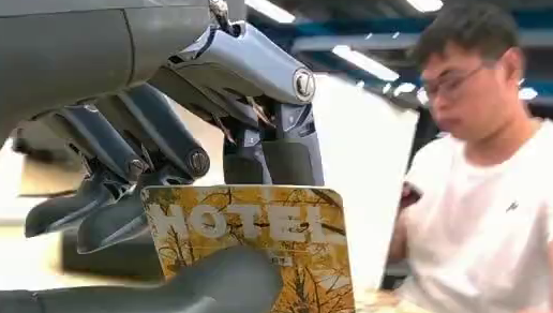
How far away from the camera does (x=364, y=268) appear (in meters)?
0.598

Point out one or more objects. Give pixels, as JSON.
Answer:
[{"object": "card", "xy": [282, 304]}, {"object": "person", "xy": [512, 227]}]

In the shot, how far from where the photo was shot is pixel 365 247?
1.945 ft

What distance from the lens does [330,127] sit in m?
0.507

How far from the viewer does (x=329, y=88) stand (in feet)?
1.623

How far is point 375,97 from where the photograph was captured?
55.0 cm
